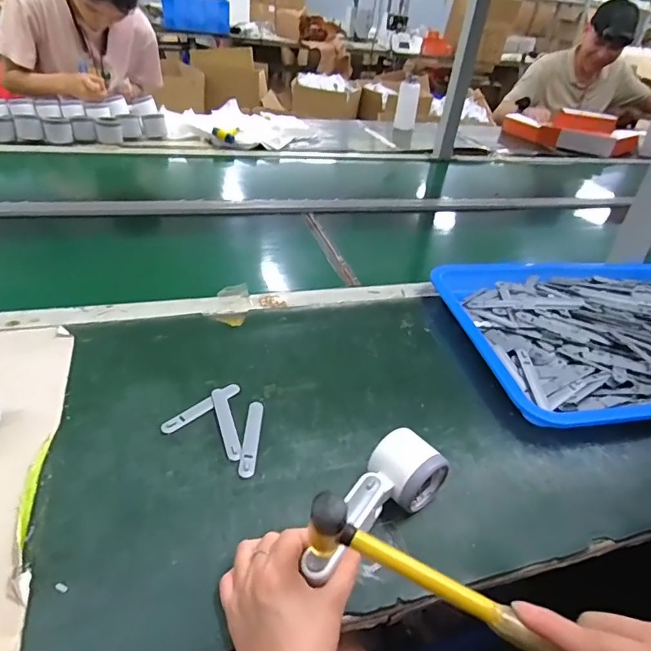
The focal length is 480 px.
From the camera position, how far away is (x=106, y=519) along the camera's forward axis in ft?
1.33

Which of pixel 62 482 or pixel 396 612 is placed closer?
pixel 396 612

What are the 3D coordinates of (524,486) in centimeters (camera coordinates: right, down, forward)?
(19.7, 15.9, 47.4)

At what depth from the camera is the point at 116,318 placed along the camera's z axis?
620 millimetres

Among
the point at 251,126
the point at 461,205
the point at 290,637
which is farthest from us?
the point at 251,126

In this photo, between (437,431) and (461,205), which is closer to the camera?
(437,431)

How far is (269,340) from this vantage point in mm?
619

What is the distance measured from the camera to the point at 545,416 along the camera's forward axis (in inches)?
20.13

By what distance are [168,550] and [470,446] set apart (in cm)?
31.0

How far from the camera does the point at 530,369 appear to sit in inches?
23.27

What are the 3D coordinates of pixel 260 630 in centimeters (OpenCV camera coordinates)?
(-4.2, 19.9, 31.4)

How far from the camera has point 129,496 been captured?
0.42 metres

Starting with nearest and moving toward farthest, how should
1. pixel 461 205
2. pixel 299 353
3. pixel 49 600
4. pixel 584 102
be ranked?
pixel 49 600 < pixel 299 353 < pixel 461 205 < pixel 584 102

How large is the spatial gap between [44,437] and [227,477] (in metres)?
0.18

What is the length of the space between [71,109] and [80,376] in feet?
3.41

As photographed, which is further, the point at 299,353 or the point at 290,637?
the point at 299,353

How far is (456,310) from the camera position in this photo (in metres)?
0.65

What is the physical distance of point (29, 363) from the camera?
0.53 metres

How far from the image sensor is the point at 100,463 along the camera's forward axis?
447 millimetres

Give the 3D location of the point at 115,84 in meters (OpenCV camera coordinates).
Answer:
(-0.641, -0.735, 1.464)

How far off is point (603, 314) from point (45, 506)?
2.322 feet

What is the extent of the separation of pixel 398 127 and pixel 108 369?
4.701ft
